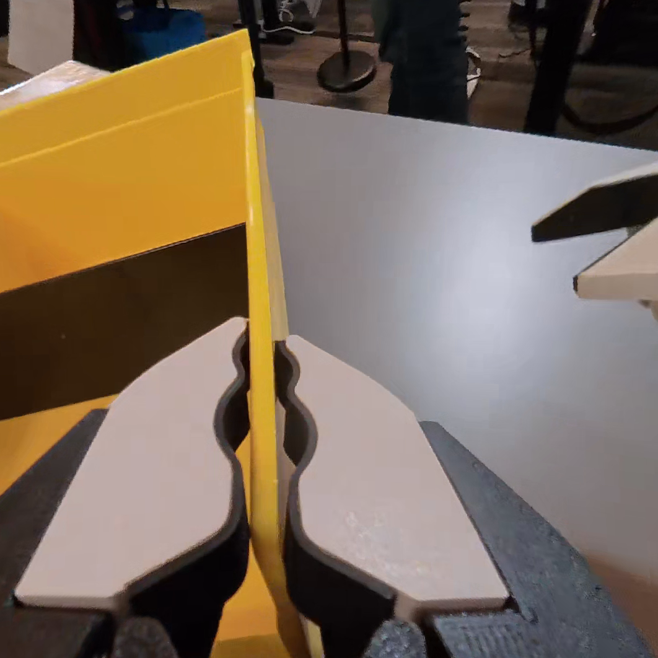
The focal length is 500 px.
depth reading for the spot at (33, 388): 0.23m
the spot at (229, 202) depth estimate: 0.31m
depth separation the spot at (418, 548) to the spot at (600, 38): 2.23m
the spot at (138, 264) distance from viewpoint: 0.19m
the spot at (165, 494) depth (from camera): 0.07m
